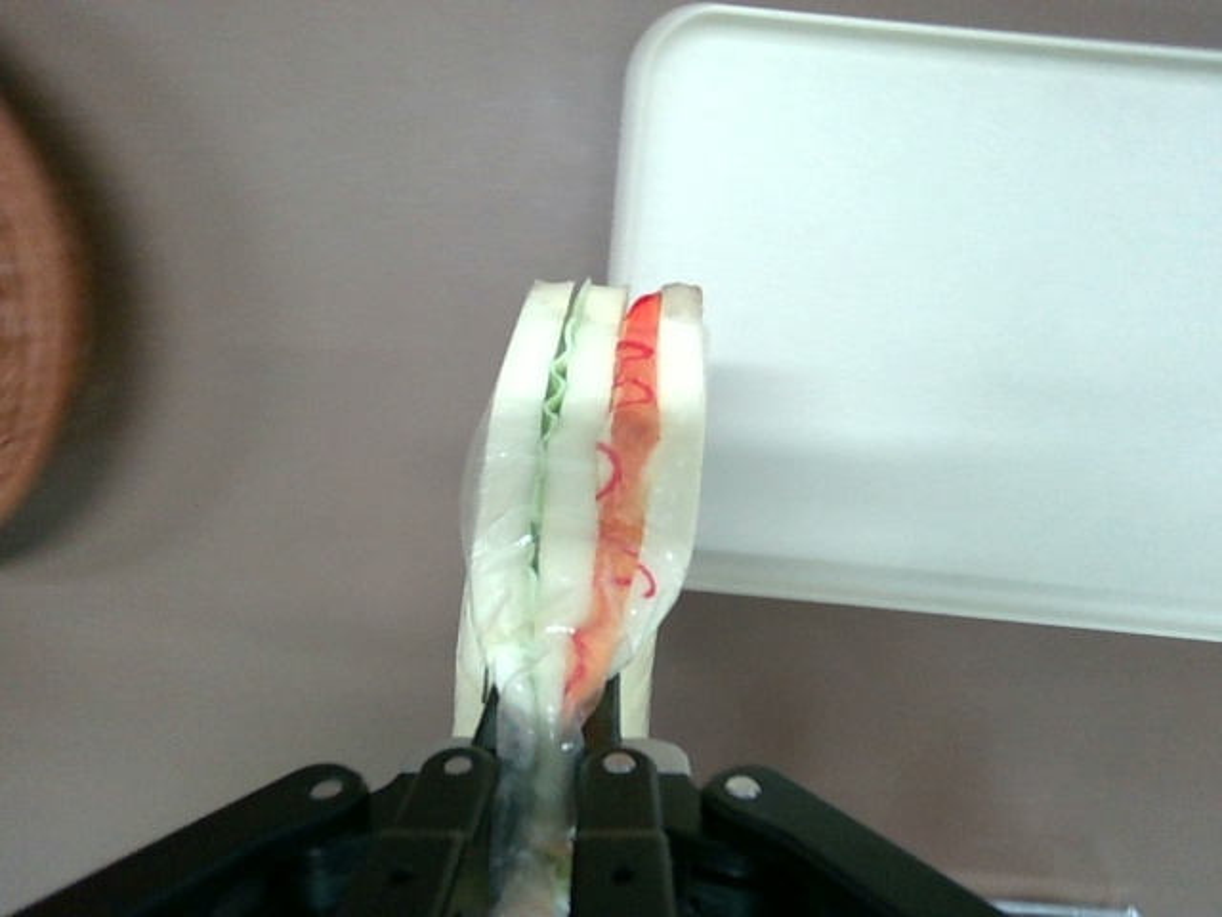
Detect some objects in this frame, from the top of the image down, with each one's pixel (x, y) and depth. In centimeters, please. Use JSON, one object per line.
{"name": "brown wicker basket", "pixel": [41, 279], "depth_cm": 30.4}
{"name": "white rectangular tray", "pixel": [963, 289], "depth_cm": 34.3}

